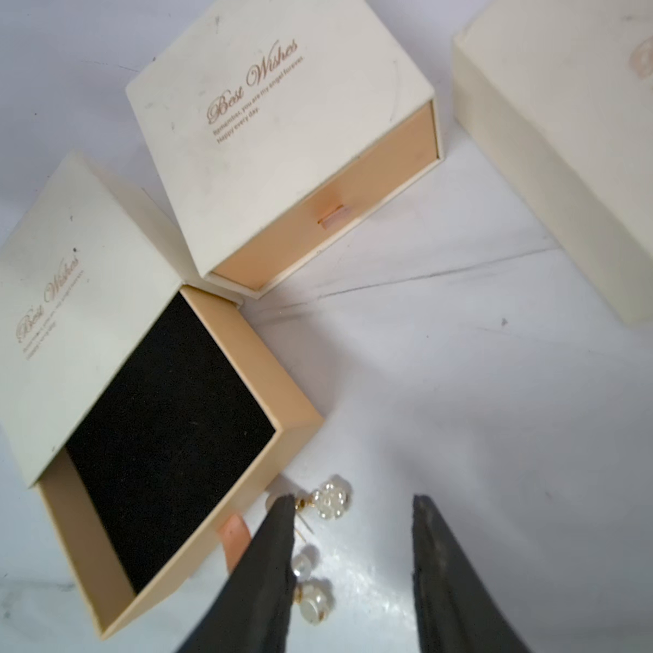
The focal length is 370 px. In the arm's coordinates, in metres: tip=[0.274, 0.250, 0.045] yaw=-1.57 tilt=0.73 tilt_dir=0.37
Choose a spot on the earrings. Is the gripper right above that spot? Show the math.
Earrings: pixel (330, 500)
Where the gripper would land: (383, 492)
Error right in the image: about -0.020 m
Error up in the image: about -0.004 m
Image right, in the arm's axes = (cos(yaw), sin(yaw)) = (cos(-1.57), sin(-1.57)) = (0.001, -1.000)
Image up, in the arm's axes = (-sin(yaw), cos(yaw)) = (1.000, 0.001)
Move = error right * image right + error up * image up = -0.020 * (0.001, -1.000) + (-0.004) * (1.000, 0.001) = (-0.004, 0.020) m
Target = tip + move = (0.274, 0.250) + (-0.004, 0.020) = (0.270, 0.270) m
Distance to move = sqrt((-0.004)^2 + 0.020^2) = 0.02040 m
Lined up (within 0.02 m)? 0.02040 >= 0.02, so no
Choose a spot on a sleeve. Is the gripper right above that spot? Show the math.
Sleeve: pixel (65, 317)
Where the gripper would land: (383, 492)
Error right in the image: about -0.116 m
Error up in the image: about 0.057 m
Image right, in the arm's axes = (cos(yaw), sin(yaw)) = (cos(-1.57), sin(-1.57)) = (0.001, -1.000)
Image up, in the arm's axes = (-sin(yaw), cos(yaw)) = (1.000, 0.001)
Move = error right * image right + error up * image up = -0.116 * (0.001, -1.000) + 0.057 * (1.000, 0.001) = (0.057, 0.116) m
Target = tip + move = (0.274, 0.250) + (0.057, 0.116) = (0.331, 0.366) m
Distance to move = sqrt(0.057^2 + 0.116^2) = 0.129 m
Lined up (within 0.02 m)? 0.129 >= 0.02, so no
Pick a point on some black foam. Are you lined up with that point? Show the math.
Black foam: pixel (167, 423)
Where the gripper would land: (383, 492)
Error right in the image: about -0.080 m
Error up in the image: about 0.020 m
Image right, in the arm's axes = (cos(yaw), sin(yaw)) = (cos(-1.57), sin(-1.57)) = (0.001, -1.000)
Image up, in the arm's axes = (-sin(yaw), cos(yaw)) = (1.000, 0.001)
Move = error right * image right + error up * image up = -0.080 * (0.001, -1.000) + 0.020 * (1.000, 0.001) = (0.020, 0.080) m
Target = tip + move = (0.274, 0.250) + (0.020, 0.080) = (0.294, 0.330) m
Distance to move = sqrt(0.020^2 + 0.080^2) = 0.082 m
Lined up (within 0.02 m)? 0.082 >= 0.02, so no
